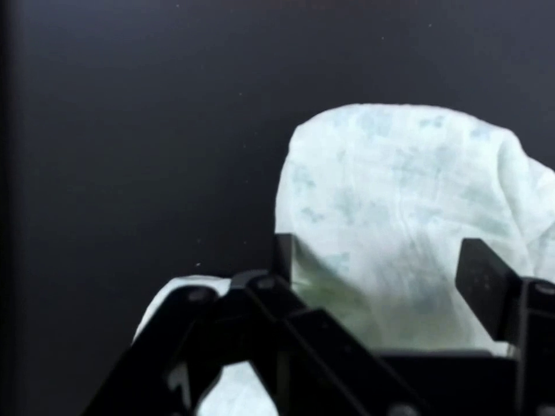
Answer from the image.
**Of point 119,217 and point 541,56, which has the smaller depth?**
point 541,56

**How far does the camera sit from point 333,144? (in cm) No need to be exact.**
about 17 cm

**what is distance between point 216,43 and point 119,217
(in cm) No need to be exact.**
about 10 cm

**How far is point 29,396 from point 541,56? (in cm) No need to be exact.**
about 33 cm

**30 cm: is point 224,45 farther than that from the camera? True or false?**
false

